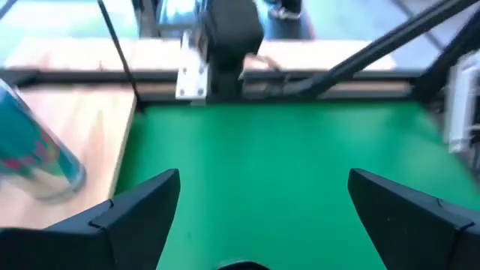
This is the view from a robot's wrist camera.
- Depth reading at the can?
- Looks like 208 mm.
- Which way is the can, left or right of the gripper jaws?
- Left, I think.
